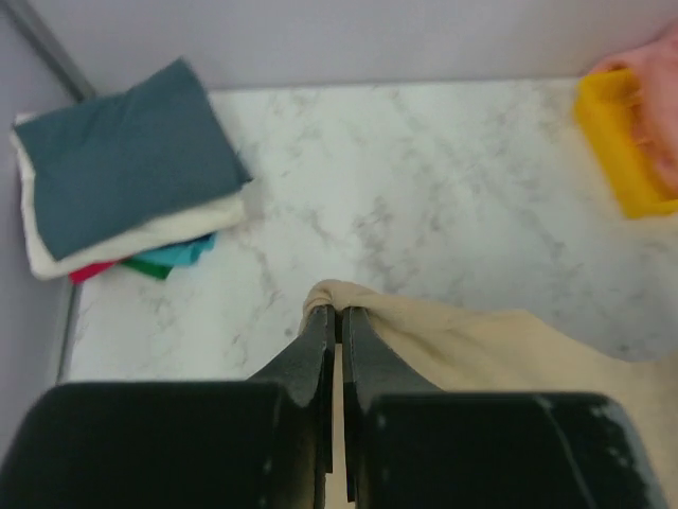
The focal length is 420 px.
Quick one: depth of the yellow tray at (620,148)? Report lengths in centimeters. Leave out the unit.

65.3

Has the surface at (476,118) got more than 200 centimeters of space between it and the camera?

No.

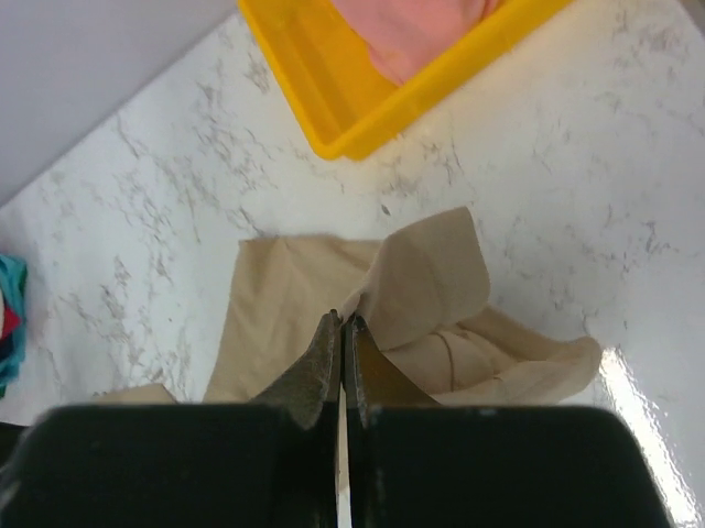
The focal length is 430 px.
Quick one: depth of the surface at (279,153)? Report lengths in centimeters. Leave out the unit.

48.9

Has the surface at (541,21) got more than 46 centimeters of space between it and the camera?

No.

